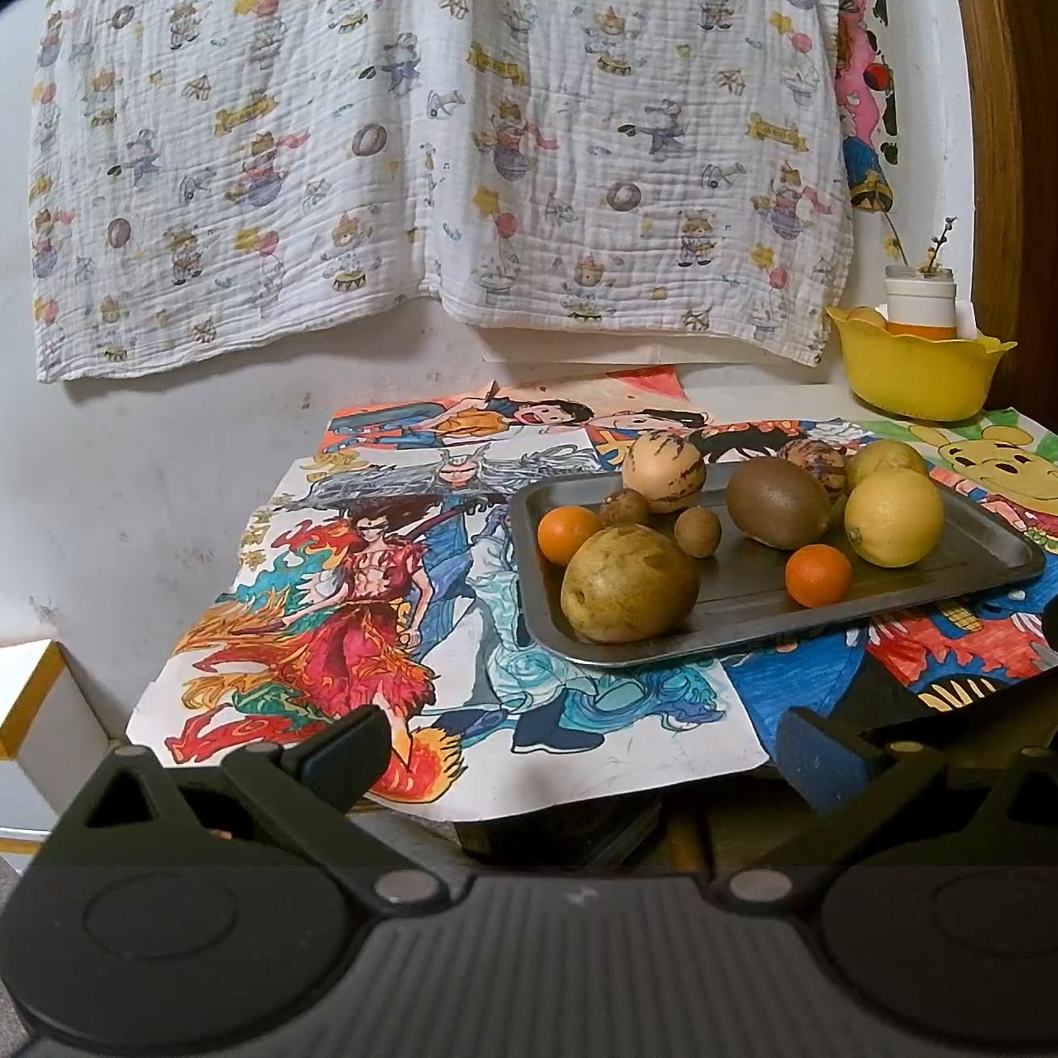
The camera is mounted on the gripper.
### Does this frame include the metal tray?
Yep.

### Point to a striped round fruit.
663,472

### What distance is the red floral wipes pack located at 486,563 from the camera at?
No red floral wipes pack in this image.

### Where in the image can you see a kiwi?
778,501

